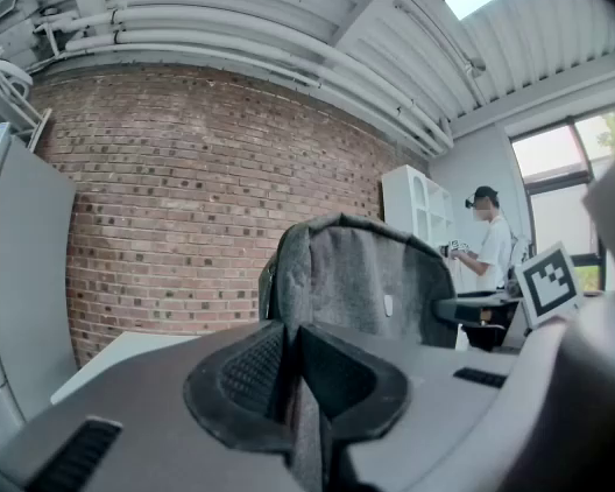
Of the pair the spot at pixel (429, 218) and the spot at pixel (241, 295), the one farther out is the spot at pixel (429, 218).
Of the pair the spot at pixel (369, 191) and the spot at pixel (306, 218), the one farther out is the spot at pixel (369, 191).
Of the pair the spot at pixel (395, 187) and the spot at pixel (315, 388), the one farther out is the spot at pixel (395, 187).
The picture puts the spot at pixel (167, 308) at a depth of 72.7 cm.
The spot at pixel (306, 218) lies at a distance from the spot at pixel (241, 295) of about 62.4 cm.
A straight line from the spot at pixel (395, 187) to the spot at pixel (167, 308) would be 178.0 cm long.
